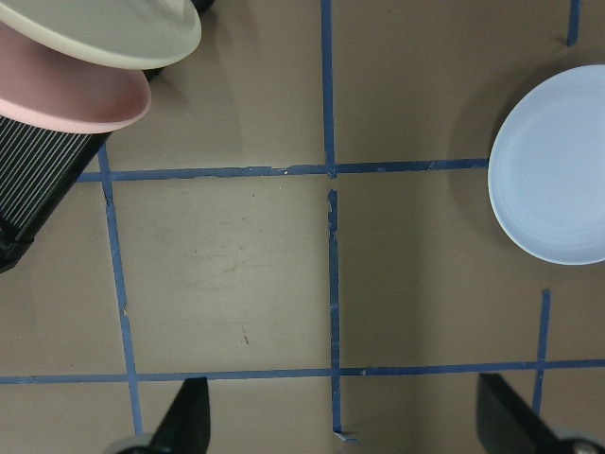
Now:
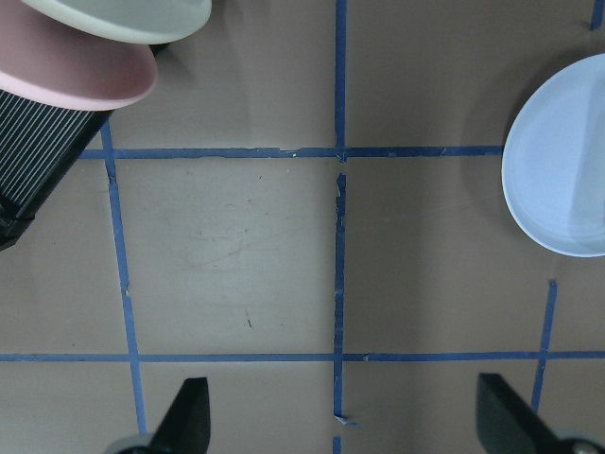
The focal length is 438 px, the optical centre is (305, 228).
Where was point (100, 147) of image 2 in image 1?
[98, 170]
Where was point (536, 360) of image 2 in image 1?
[534, 370]
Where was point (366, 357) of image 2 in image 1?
[363, 371]
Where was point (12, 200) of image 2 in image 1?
[12, 223]
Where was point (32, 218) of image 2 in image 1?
[31, 240]
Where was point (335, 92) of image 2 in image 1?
[323, 111]
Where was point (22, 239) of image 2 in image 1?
[21, 262]
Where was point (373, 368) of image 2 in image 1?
[371, 382]
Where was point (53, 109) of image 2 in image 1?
[52, 133]
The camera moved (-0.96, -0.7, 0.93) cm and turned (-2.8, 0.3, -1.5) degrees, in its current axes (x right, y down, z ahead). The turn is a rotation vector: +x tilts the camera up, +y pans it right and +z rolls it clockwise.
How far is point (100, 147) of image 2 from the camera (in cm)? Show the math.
In image 1: (98, 170)
Lens distortion: small
Corrected for the turn = (98, 170) rotated by (2.8, -0.3, 1.5) degrees = (95, 142)
Parallax in x = 95 - 100 = -5 px, too small to triangulate
Estimated depth: about 45.1 cm
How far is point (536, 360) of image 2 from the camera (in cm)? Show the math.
In image 1: (534, 370)
Lens distortion: small
Corrected for the turn = (534, 370) rotated by (2.8, -0.3, 1.5) degrees = (524, 352)
Parallax in x = 524 - 536 = -12 px
Pixels from centre = 524 - 305 = 219 px
Depth = (focal length * move right - pixels from centre * move ahead) / parallax = (438 * (-0.96) - 219 * 0.93) / (-12) = (-420.48 - 203.67) / (-12) = -624.15 / (-12) = 52.0 cm
